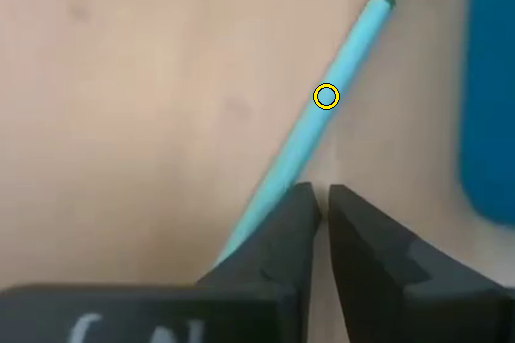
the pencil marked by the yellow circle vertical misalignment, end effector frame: up: 3 centimeters
